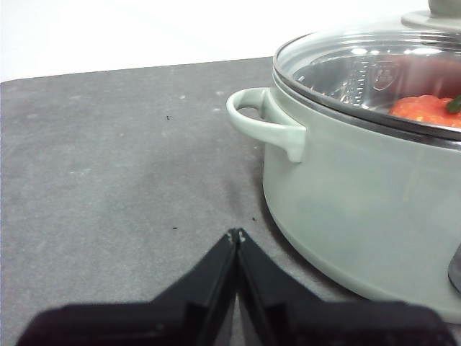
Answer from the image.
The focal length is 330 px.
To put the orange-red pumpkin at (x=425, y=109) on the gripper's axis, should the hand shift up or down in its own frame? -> up
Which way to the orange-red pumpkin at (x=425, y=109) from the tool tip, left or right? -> right
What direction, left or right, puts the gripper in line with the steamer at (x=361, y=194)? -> right
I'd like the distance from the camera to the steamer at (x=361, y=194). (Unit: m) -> 0.180
